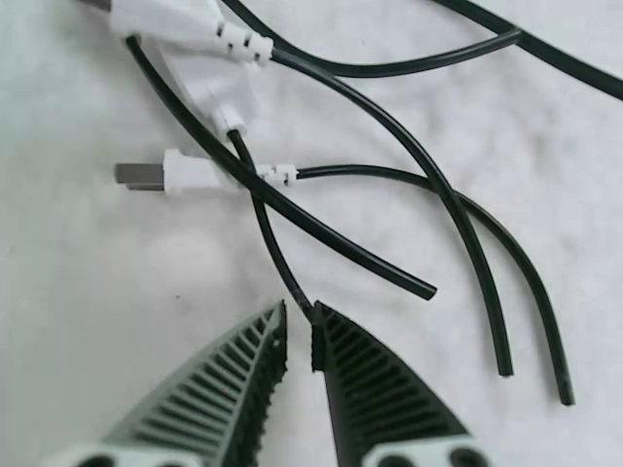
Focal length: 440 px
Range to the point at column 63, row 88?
The point at column 63, row 88 is at a depth of 13.6 centimeters.
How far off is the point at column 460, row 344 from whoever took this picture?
The point at column 460, row 344 has a depth from the camera of 12.9 centimeters.
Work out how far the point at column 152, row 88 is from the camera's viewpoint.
The point at column 152, row 88 appears at a camera distance of 13.5 centimeters.
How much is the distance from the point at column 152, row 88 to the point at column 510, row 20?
The direct distance between the point at column 152, row 88 and the point at column 510, row 20 works out to 11.2 centimeters.
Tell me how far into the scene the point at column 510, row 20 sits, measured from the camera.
From where the picture was taken, the point at column 510, row 20 is about 13.7 centimeters away.
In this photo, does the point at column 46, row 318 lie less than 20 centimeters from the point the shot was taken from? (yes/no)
Yes.
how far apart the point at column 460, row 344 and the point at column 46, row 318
The estimated distance from the point at column 46, row 318 to the point at column 460, row 344 is 12.1 centimeters.
